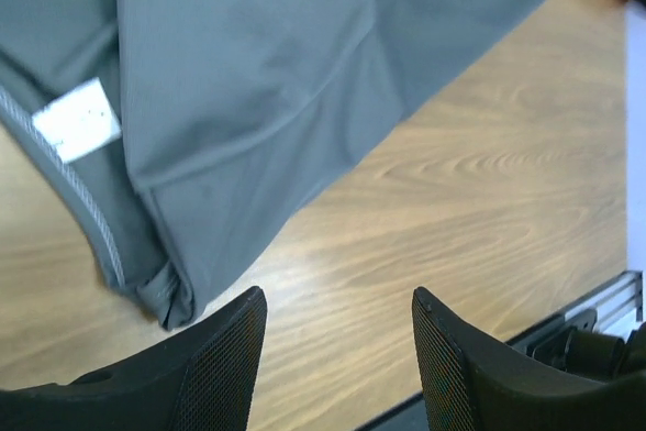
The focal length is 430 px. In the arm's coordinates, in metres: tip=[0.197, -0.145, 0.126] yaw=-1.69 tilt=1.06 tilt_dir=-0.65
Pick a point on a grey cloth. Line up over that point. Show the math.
Grey cloth: pixel (253, 84)
Going straight down, the gripper lands at: (216, 274)
Error right in the picture ≈ 0.030 m
Error up in the picture ≈ 0.108 m
Picture right, in the arm's axes = (cos(yaw), sin(yaw)) = (cos(-1.69), sin(-1.69)) = (-0.119, -0.993)
Picture up, in the arm's axes = (-sin(yaw), cos(yaw)) = (0.993, -0.119)
Move = error right * picture right + error up * picture up = 0.030 * (-0.119, -0.993) + 0.108 * (0.993, -0.119) = (0.104, -0.043) m
Goal = tip + move = (0.197, -0.145) + (0.104, -0.043) = (0.301, -0.188) m
Length of the move = sqrt(0.104^2 + (-0.043)^2) = 0.113 m
Lined up before the move (within 0.02 m)? 0.113 >= 0.02, so no
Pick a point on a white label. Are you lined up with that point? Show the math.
White label: pixel (79, 122)
Going straight down, the gripper lands at: (216, 274)
Error right in the picture ≈ -0.058 m
Error up in the picture ≈ 0.072 m
Picture right, in the arm's axes = (cos(yaw), sin(yaw)) = (cos(-1.69), sin(-1.69)) = (-0.119, -0.993)
Picture up, in the arm's axes = (-sin(yaw), cos(yaw)) = (0.993, -0.119)
Move = error right * picture right + error up * picture up = -0.058 * (-0.119, -0.993) + 0.072 * (0.993, -0.119) = (0.078, 0.049) m
Goal = tip + move = (0.197, -0.145) + (0.078, 0.049) = (0.275, -0.096) m
Length of the move = sqrt(0.078^2 + 0.049^2) = 0.092 m
Lined up (within 0.02 m)? 0.092 >= 0.02, so no
